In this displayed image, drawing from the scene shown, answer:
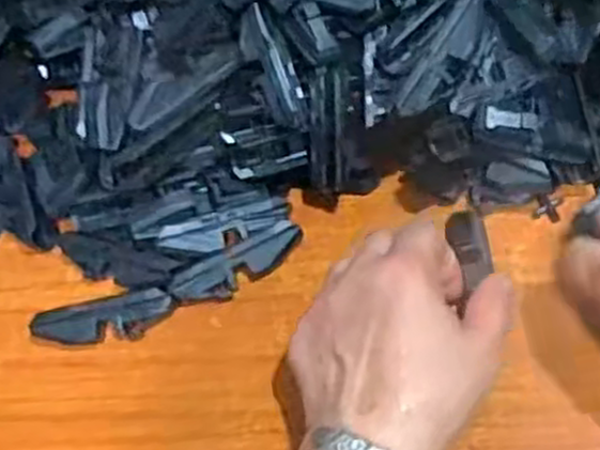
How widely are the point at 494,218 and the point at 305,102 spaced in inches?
4.90

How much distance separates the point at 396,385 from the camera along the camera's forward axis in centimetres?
35.0

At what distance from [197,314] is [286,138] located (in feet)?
0.355

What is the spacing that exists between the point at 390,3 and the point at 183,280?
0.187 meters

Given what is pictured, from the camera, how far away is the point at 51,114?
1.916 ft

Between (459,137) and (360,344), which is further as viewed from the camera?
(459,137)

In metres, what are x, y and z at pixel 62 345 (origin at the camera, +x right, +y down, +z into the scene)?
(-0.122, 0.064, 0.492)

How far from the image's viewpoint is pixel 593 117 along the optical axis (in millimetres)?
448

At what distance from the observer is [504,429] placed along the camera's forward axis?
401mm

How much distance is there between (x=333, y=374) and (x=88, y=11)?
0.287m

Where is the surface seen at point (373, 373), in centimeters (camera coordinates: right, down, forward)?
(3.2, 6.2, 35.5)

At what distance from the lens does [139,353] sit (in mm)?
477

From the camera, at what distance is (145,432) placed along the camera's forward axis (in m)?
0.458

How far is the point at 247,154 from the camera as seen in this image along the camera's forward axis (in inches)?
19.06

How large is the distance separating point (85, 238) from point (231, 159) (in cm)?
9.6

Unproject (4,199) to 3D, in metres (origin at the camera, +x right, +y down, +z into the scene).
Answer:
(-0.169, -0.017, 0.545)

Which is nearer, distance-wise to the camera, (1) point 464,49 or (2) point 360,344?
(2) point 360,344

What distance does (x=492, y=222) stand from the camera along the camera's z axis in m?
0.456

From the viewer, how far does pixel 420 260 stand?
0.381 metres
